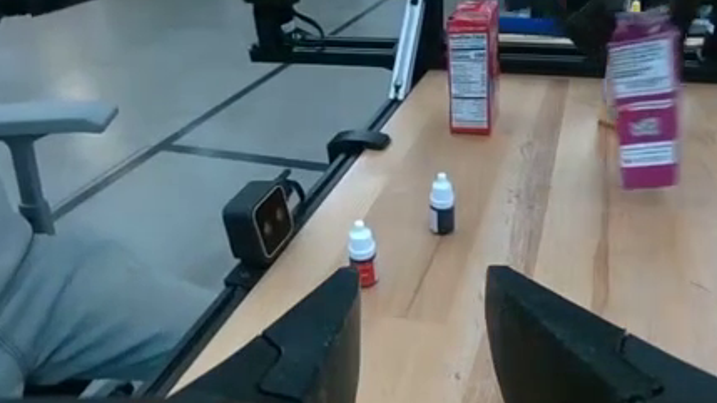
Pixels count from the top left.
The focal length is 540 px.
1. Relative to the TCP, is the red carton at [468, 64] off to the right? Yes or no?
Yes
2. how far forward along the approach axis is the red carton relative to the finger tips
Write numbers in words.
Forty-four centimetres
